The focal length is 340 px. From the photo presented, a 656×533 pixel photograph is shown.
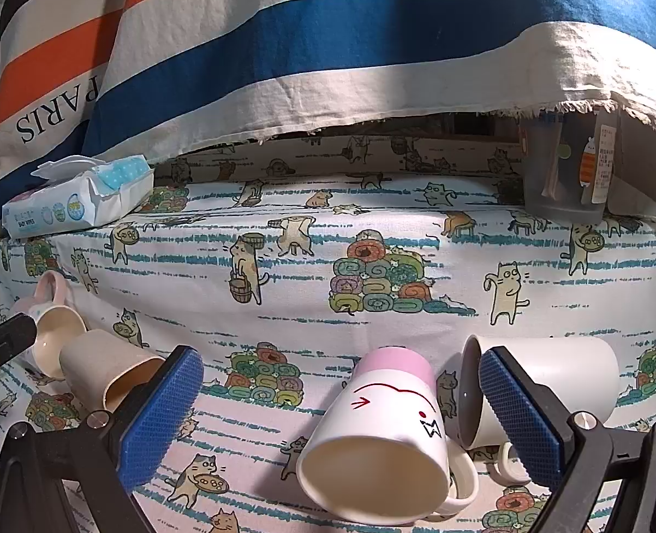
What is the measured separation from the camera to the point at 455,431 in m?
0.22

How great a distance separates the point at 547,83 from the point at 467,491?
0.25 metres

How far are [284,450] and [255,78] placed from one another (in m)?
0.29

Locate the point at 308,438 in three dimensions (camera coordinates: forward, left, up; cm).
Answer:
(23.1, 1.6, -13.0)

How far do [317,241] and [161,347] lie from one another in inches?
7.81

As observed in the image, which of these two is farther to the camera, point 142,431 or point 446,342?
point 446,342

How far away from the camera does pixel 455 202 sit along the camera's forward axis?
283 millimetres

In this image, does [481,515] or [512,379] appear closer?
[512,379]

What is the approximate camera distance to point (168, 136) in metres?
0.32

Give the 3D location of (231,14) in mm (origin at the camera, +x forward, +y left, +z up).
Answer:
(233, 92, 227)

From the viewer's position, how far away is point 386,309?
0.25m

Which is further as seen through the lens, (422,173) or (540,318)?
(422,173)

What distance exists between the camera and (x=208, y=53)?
26.0 cm

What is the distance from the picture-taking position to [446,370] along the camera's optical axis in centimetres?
25.4

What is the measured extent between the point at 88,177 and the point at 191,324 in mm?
176

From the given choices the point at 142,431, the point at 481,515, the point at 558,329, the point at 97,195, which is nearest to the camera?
the point at 142,431

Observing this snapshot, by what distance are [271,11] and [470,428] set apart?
1.162ft

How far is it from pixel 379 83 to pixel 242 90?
114 millimetres

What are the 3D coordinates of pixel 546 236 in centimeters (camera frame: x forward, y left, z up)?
(21.1, -16.3, 2.1)

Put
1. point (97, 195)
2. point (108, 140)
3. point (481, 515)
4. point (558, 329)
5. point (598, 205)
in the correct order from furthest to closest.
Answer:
1. point (108, 140)
2. point (97, 195)
3. point (558, 329)
4. point (598, 205)
5. point (481, 515)

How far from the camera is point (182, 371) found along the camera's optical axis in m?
0.09

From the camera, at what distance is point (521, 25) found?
0.14 m

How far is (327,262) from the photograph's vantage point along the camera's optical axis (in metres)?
0.24
